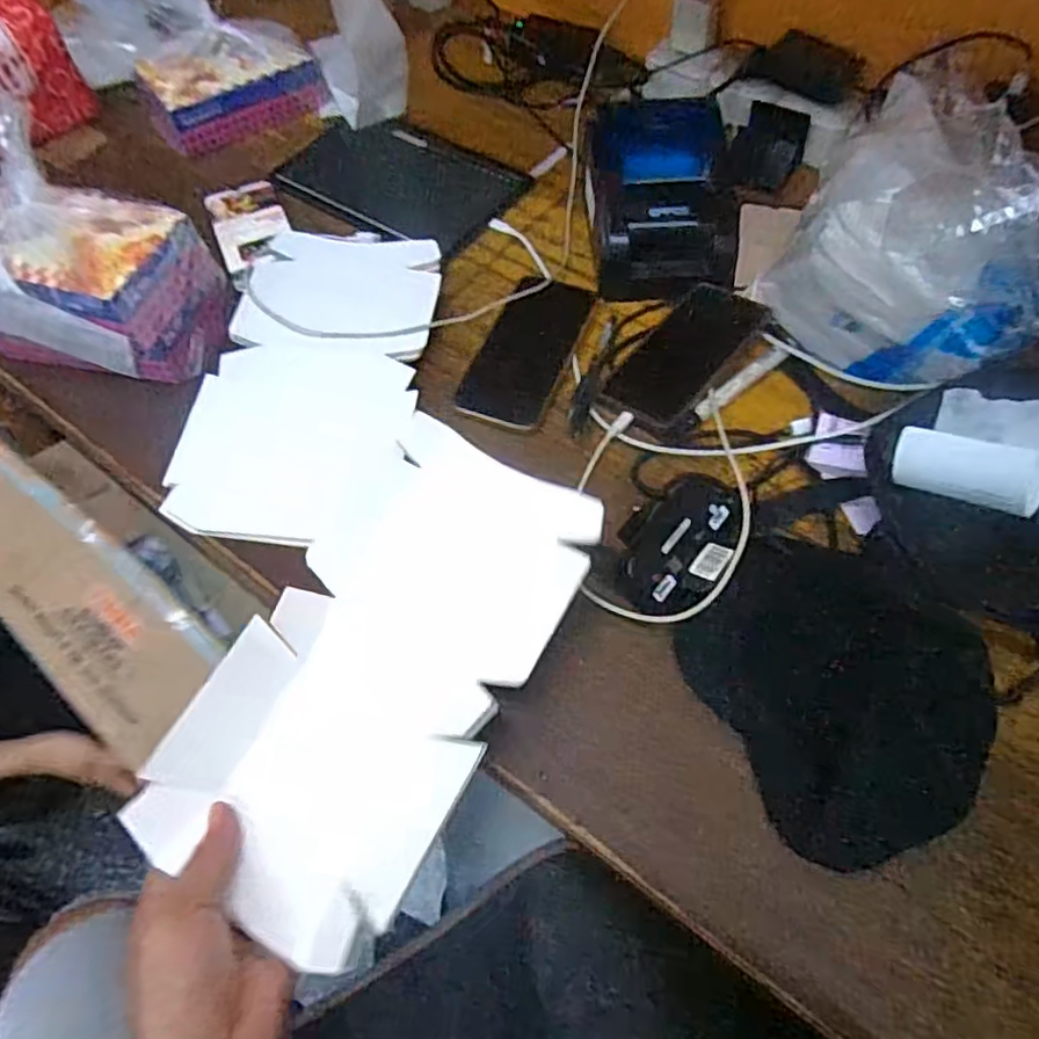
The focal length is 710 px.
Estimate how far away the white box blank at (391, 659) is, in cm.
45.3
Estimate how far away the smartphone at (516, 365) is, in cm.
64.0
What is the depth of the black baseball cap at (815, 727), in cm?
46.5
